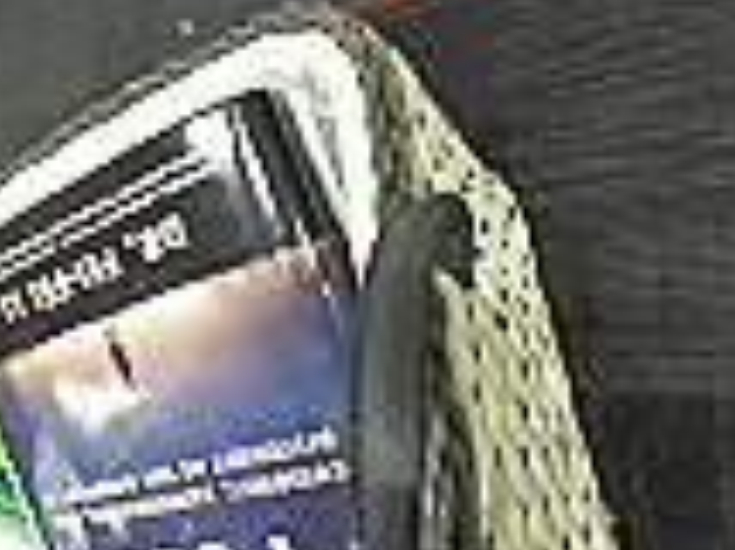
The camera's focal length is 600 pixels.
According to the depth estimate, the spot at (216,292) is 17.5cm from the camera.
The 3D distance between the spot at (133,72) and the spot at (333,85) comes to 37.1cm.
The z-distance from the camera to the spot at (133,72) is 48.6cm.
